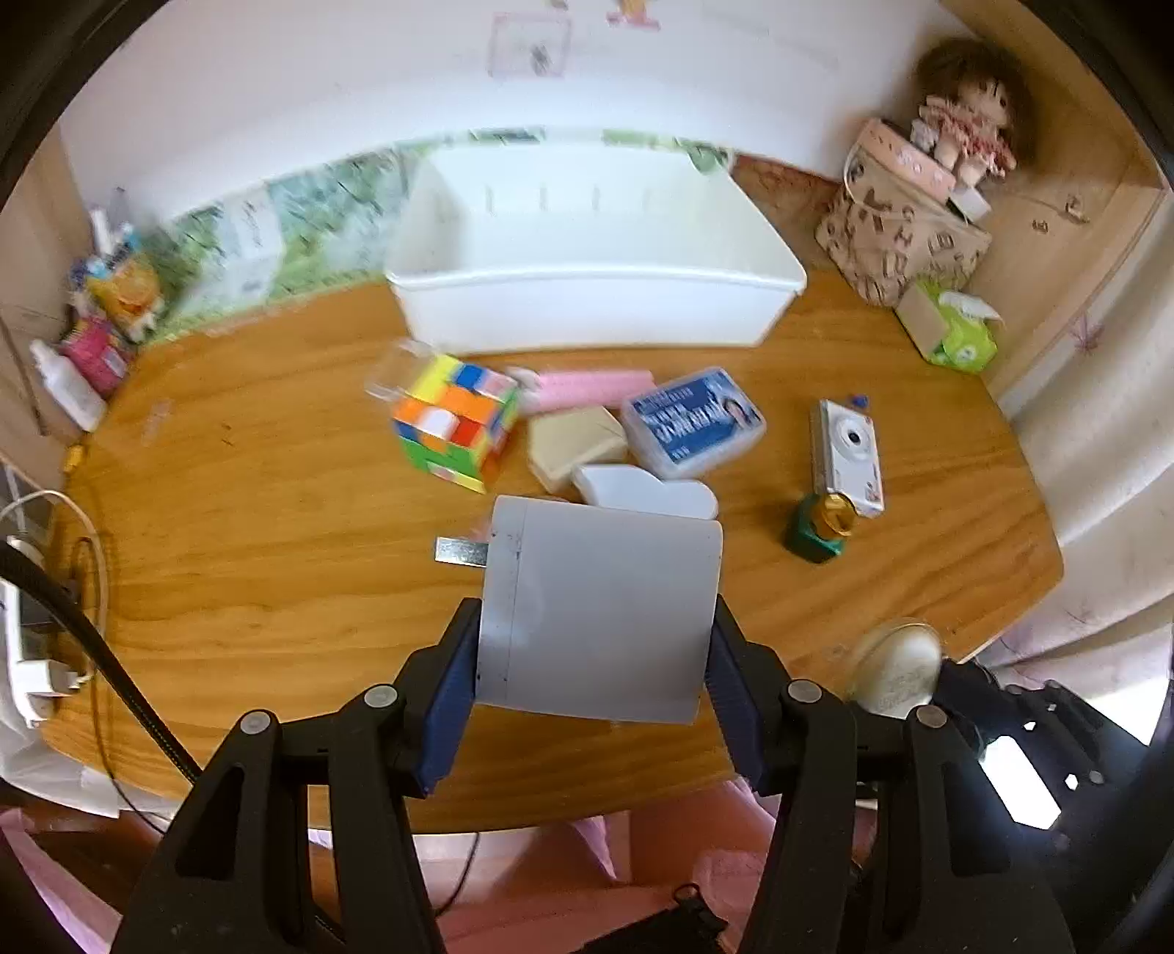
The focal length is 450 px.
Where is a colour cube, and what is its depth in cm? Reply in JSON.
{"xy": [456, 419], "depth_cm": 24.3}
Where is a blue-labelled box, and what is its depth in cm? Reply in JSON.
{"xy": [694, 423], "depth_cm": 28.5}
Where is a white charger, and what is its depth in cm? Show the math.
Position in the image: (599, 610)
Edges: (484, 580), (716, 603)
Apparent span = √((716 - 484)² + (603 - 580)²) = 233 px
Physical span ≈ 5.6 cm
Distance from the camera = focal length · physical span / apparent span = 450 · 5.6 / 233 = 10.8 cm
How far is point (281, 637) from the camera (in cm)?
22.5
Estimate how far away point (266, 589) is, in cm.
23.6
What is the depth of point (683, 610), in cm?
10.5
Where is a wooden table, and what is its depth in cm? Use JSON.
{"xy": [257, 514], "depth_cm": 25.7}
